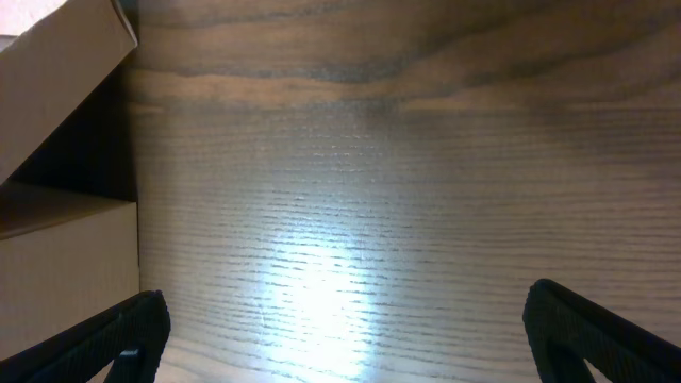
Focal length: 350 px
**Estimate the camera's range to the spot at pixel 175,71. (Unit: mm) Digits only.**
200

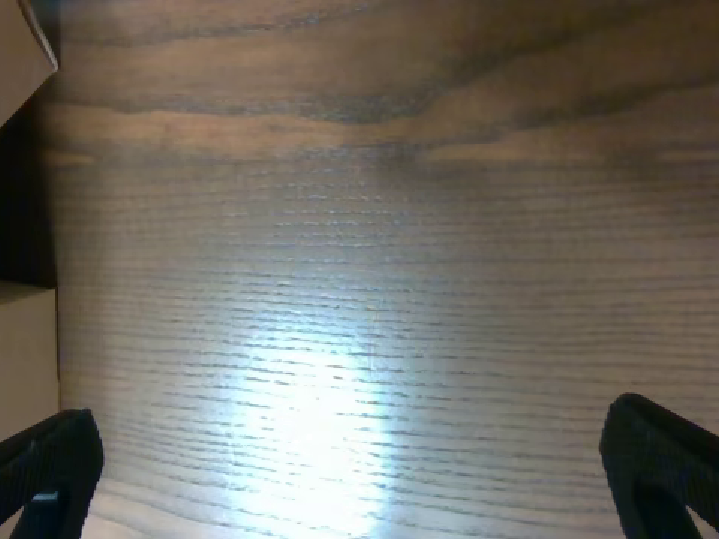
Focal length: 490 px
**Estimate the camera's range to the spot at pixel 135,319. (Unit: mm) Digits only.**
213

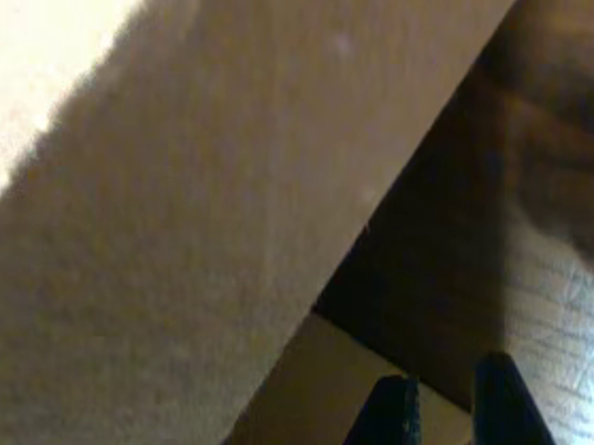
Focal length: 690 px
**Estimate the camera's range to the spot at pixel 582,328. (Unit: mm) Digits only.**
107

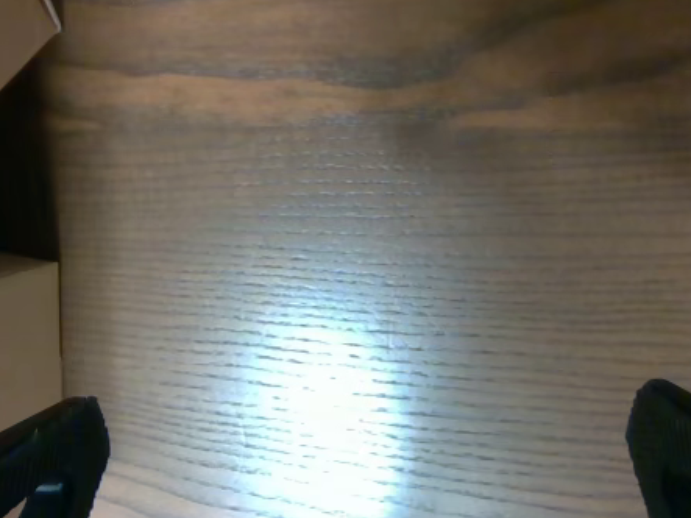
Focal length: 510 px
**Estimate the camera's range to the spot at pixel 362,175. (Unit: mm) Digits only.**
182

